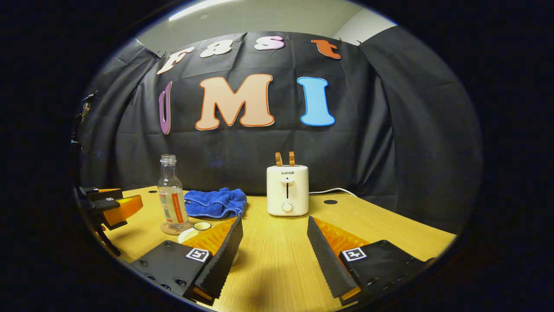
Need the farther of the bottle at (172, 199) and the spot at pixel (262, 80) from the camera. Answer in a sentence. It's the spot at pixel (262, 80).
Is the spot at pixel (295, 221) out past 0.89 metres from the camera? Reply YES or NO. NO.
Please report the distance between the lens and the spot at pixel (270, 113). Roughly is fine. Answer in a sentence. The depth is 0.62 metres.
How far off is the spot at pixel (176, 233) from whoever took this picture? Roughly is fine. Answer in a sentence. The camera is 0.22 metres from the spot at pixel (176, 233).
